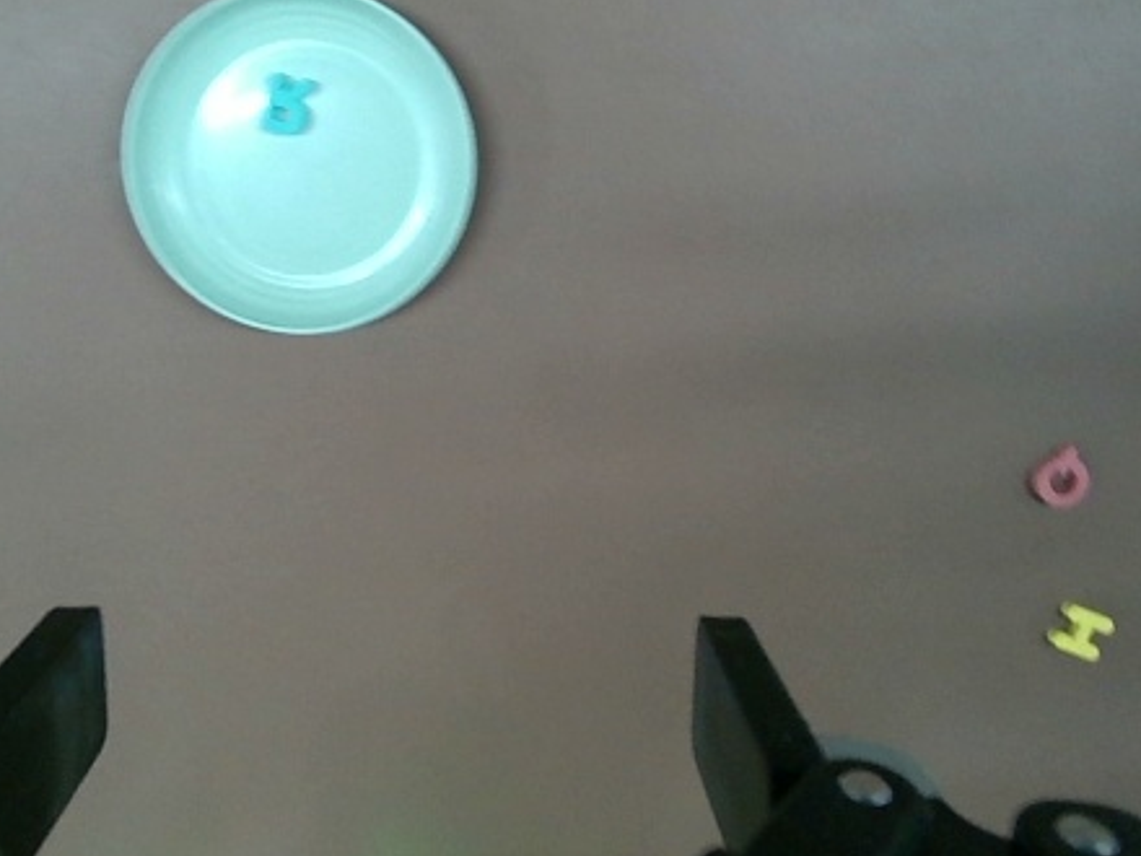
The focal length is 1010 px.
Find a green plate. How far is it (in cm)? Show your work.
Pixel: (405, 211)
Edges: (120, 158), (475, 158)
Size in the image = 475 - 120 = 355 px
Real size ≈ 20.3 cm
Depth = focal length · real size / size in the image = 1010 · 20.3 / 355 = 57.8 cm
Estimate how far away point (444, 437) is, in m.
0.627
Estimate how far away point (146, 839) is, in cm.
67.5
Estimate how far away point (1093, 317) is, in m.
0.621
